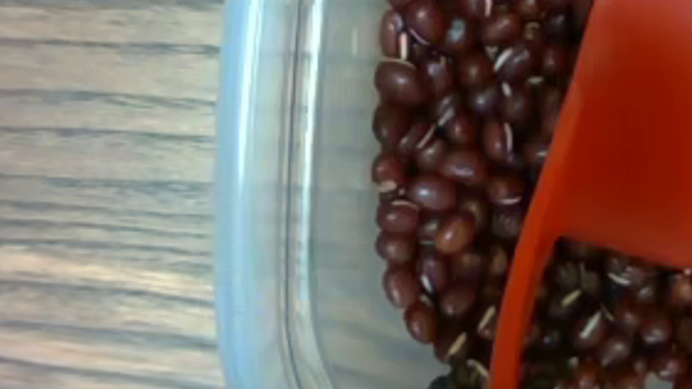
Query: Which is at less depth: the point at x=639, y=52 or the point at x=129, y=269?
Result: the point at x=639, y=52
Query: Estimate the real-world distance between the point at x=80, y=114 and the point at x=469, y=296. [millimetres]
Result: 88 mm
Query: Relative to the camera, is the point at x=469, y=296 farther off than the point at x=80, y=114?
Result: no
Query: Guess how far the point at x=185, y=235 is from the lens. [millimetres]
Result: 172 mm
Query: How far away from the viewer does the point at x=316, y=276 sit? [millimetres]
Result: 168 mm
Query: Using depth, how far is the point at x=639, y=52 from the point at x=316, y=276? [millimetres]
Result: 93 mm
